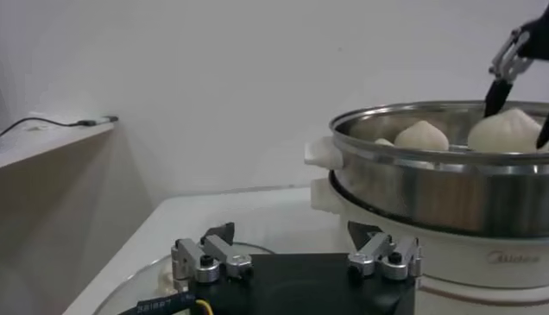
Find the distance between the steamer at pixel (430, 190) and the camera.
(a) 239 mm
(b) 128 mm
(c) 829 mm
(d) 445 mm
a

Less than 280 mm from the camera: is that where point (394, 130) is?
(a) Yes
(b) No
b

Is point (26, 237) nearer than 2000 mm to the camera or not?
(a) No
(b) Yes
b

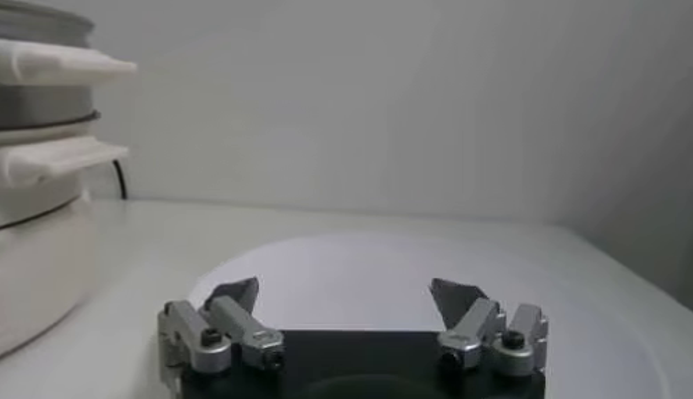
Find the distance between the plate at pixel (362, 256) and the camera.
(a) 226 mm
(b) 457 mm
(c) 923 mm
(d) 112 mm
b

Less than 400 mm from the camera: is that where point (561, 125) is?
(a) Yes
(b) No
b

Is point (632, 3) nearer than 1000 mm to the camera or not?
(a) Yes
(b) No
a

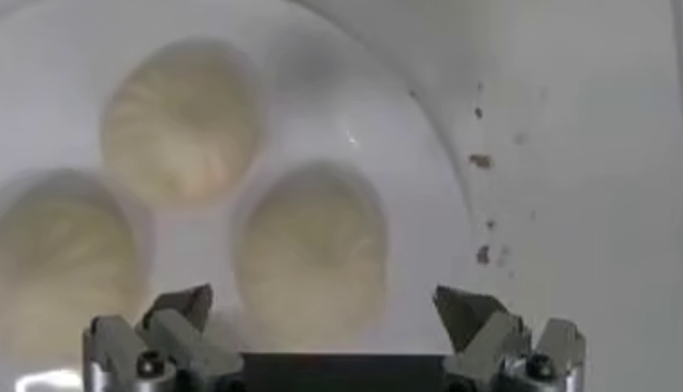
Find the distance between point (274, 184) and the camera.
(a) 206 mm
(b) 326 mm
b

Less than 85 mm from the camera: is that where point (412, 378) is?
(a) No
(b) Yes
a

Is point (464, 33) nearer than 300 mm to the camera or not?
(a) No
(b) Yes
a

